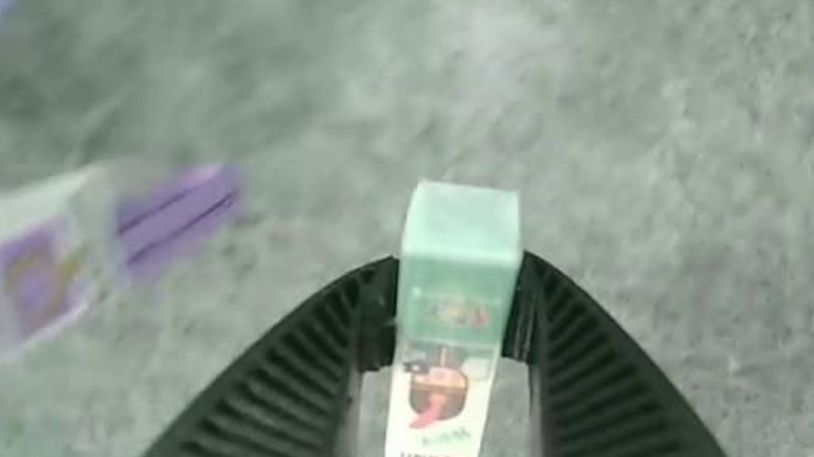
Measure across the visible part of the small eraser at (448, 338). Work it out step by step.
Real span: about 1.8 cm
Opposite edges: (398, 333), (501, 345)
Span in the image = sqrt((501 - 398)^2 + (345 - 333)^2) = 104 px
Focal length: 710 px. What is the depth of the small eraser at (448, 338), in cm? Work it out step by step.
Distance from the camera = focal length * real span / span in the image = 710 * 1.8 / 104 = 12.3 cm
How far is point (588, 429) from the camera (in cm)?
9.1
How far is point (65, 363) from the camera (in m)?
0.266
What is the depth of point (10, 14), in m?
0.217
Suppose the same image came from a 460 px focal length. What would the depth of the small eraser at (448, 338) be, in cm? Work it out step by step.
Distance from the camera = focal length * real span / span in the image = 460 * 1.8 / 104 = 8.0 cm
